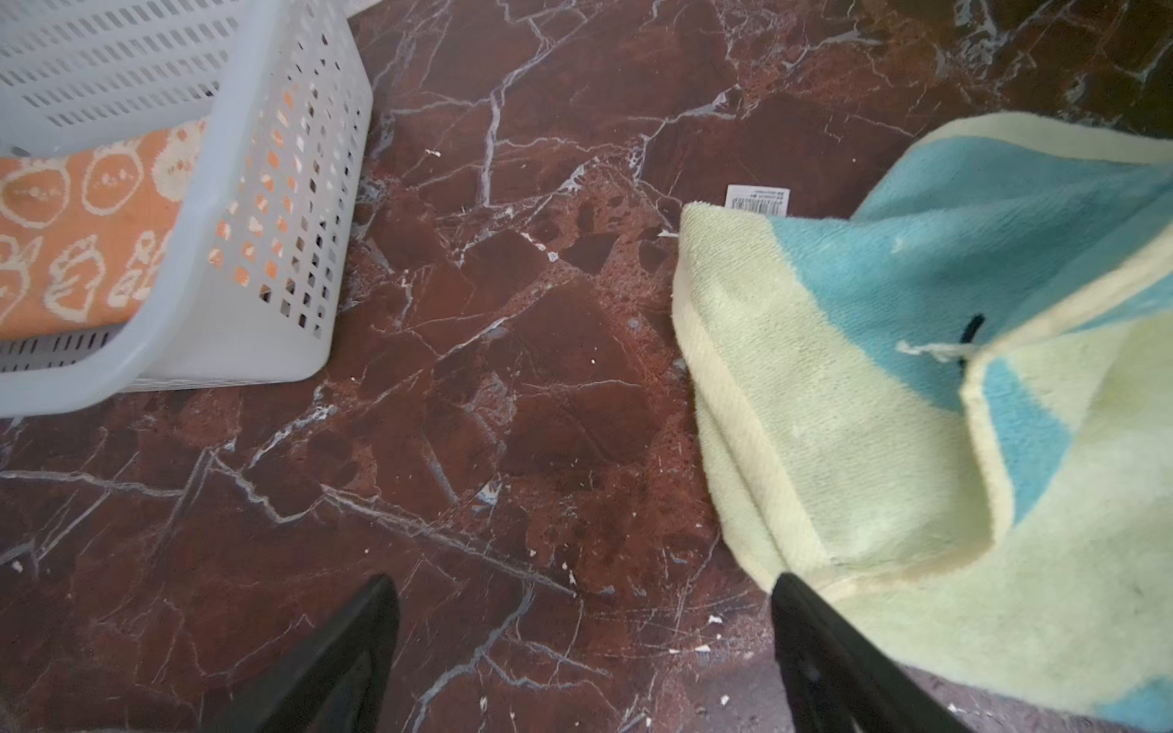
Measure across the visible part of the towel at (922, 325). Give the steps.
Physical size ≈ 20.0 cm
Edge pixels: (922, 138), (922, 667)
Size in the image = 667 - 138 = 529 px
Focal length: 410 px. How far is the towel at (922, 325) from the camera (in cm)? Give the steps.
Depth = focal length * physical size / size in the image = 410 * 20.0 / 529 = 15.5 cm
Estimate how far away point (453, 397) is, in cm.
21.4
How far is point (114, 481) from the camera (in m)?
0.236
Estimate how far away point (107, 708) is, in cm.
20.0
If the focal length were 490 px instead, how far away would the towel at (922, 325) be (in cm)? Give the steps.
Depth = focal length * physical size / size in the image = 490 * 20.0 / 529 = 18.5 cm
